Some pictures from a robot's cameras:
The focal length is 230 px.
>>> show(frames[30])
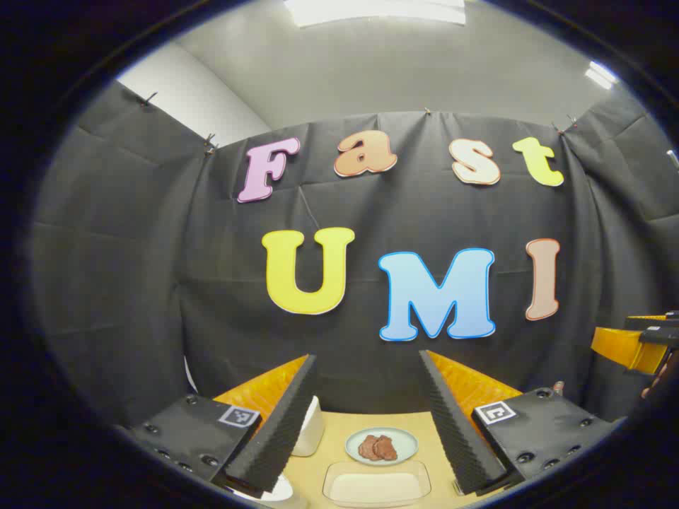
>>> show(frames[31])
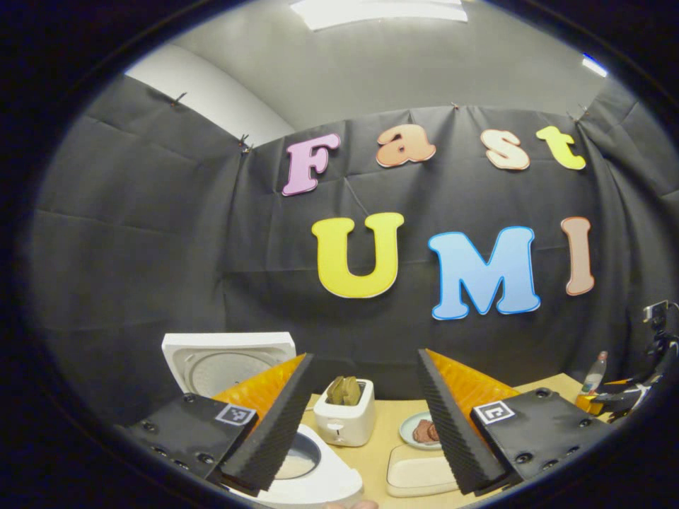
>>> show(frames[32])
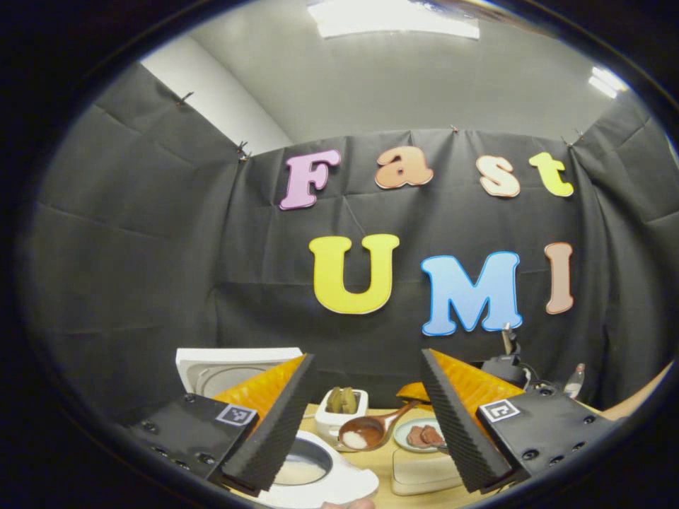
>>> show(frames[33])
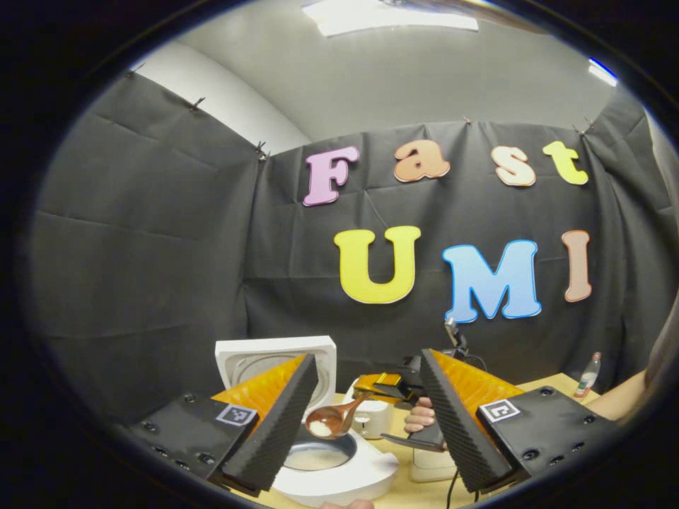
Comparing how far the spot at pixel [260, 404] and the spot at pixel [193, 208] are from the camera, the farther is the spot at pixel [193, 208].
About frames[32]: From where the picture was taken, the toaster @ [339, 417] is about 45 cm away.
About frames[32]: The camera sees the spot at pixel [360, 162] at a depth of 98 cm.
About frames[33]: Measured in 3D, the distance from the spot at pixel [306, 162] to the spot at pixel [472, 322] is 117 cm.
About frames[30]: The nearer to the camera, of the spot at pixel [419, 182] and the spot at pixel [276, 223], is the spot at pixel [419, 182].
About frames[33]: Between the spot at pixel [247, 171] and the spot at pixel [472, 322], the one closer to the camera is the spot at pixel [472, 322].
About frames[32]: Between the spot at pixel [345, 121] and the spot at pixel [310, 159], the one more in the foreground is the spot at pixel [310, 159].
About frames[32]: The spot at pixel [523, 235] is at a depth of 63 cm.
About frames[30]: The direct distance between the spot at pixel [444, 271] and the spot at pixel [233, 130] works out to 219 cm.
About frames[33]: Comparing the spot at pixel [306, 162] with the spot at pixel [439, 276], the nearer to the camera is the spot at pixel [439, 276].
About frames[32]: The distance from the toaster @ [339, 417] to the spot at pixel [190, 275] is 84 cm.
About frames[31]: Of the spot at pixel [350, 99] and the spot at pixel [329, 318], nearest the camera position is the spot at pixel [329, 318].
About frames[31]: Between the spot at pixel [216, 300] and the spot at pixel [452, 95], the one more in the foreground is the spot at pixel [216, 300].
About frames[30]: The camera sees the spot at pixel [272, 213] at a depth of 86 cm.
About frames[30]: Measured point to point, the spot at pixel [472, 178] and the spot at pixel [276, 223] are 74 cm apart.
